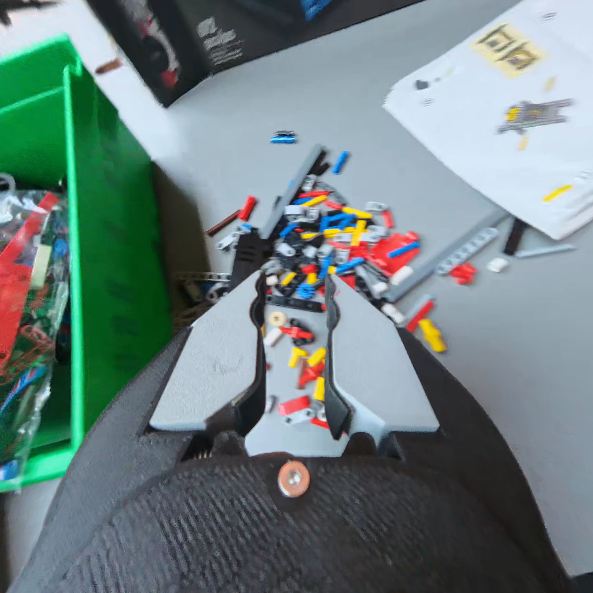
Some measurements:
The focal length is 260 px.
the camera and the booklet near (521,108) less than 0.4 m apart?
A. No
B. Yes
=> B.
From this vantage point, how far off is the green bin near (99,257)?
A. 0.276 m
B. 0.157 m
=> B.
